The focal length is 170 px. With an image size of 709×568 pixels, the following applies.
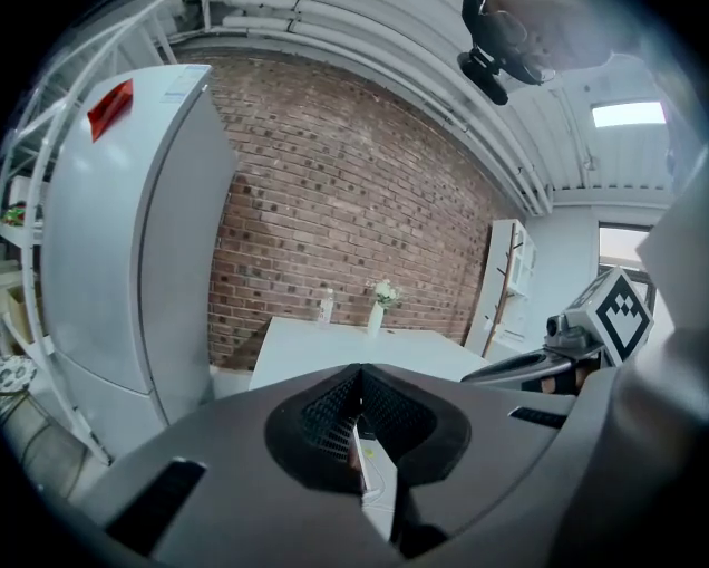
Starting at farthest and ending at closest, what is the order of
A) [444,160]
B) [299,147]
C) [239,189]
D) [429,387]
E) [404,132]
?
[444,160], [404,132], [299,147], [239,189], [429,387]

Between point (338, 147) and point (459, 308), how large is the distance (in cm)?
161.2

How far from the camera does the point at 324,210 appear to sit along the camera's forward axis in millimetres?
859

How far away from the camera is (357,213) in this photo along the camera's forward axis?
0.926 metres

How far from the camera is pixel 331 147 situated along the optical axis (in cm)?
79.8

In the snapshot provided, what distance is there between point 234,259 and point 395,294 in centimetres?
84.9

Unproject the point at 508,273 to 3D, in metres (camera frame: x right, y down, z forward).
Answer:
(1.142, -0.070, 0.977)

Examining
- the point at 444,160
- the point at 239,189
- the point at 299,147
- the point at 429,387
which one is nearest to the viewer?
the point at 429,387

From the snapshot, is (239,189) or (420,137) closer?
(239,189)

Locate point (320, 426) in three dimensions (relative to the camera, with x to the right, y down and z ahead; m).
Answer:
(-0.016, 0.065, 0.063)

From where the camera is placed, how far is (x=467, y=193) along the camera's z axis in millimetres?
1241

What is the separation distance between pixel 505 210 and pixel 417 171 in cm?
153.0

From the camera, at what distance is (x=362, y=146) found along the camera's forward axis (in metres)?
0.857

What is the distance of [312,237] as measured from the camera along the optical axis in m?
0.864

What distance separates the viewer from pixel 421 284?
1187 millimetres

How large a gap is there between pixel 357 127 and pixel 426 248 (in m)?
0.940

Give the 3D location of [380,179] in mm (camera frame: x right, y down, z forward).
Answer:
(162, -655, 936)

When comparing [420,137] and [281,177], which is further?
[420,137]

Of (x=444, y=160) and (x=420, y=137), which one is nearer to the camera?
(x=420, y=137)

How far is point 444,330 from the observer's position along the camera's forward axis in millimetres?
1386

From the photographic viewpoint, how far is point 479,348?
52.07 inches

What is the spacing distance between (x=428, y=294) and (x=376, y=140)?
1.153 m

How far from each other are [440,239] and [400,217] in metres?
0.411
